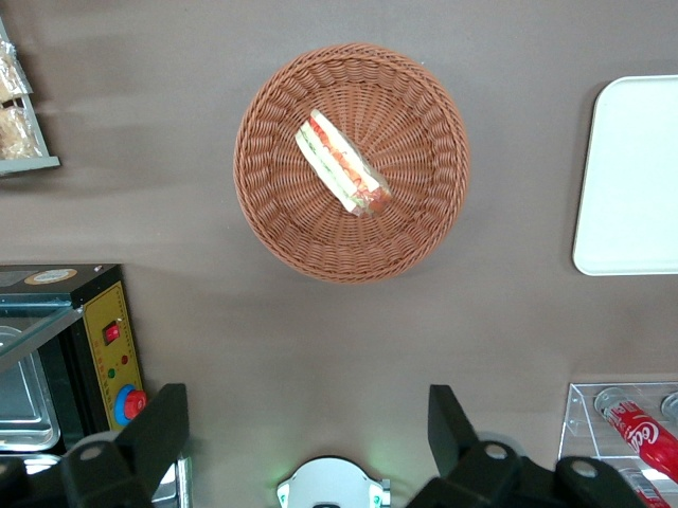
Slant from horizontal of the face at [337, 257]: 50°
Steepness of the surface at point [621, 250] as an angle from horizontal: 0°
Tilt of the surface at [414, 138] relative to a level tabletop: 3°
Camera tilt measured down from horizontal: 73°
